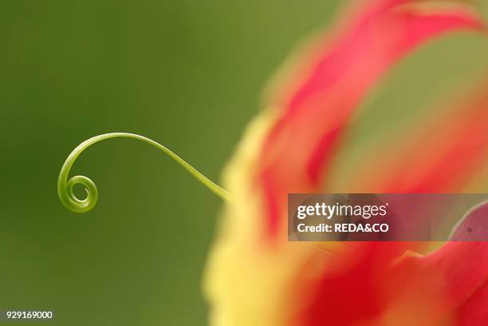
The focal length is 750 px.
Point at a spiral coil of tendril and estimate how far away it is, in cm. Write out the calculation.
Position in the image: (91, 187)
Edges: (57, 179), (223, 188)
Apparent size = sqrt((223 - 57)^2 + (188 - 179)^2) = 166 px
Actual size: about 2.5 cm
Distance from the camera = focal length * actual size / apparent size = 750 * 2.5 / 166 = 11.3 cm
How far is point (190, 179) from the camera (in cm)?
11.4
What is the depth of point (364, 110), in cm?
11.2
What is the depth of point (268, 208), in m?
0.11
